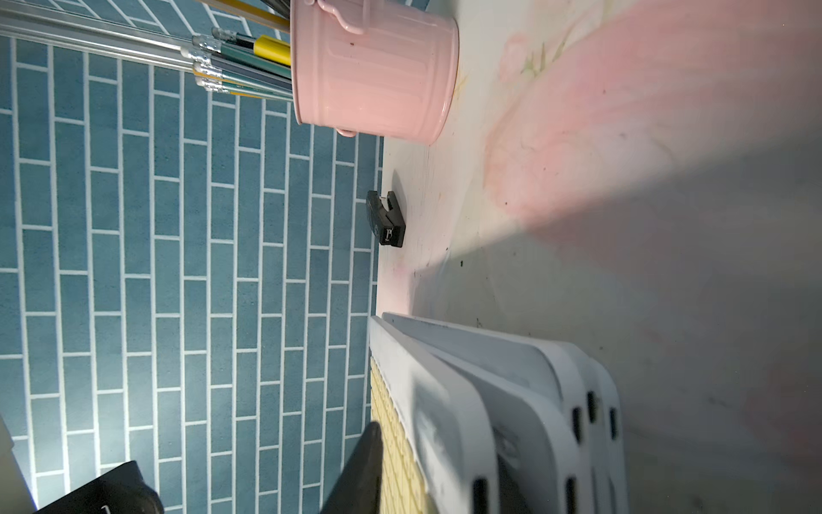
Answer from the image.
Along the approach vector, what's the offset from the TCP to the pink pencil cup @ <377, 76>? In centimeters, please.
17.4 cm

Q: how far are the fingertips from the black stapler @ <386, 217>? In centimeters, please.
28.3 cm

How much should the claw move across and up or down to aim at the pink pencil cup @ <377, 76>? In centimeters, please.
Left: 2.8 cm / up: 10.9 cm

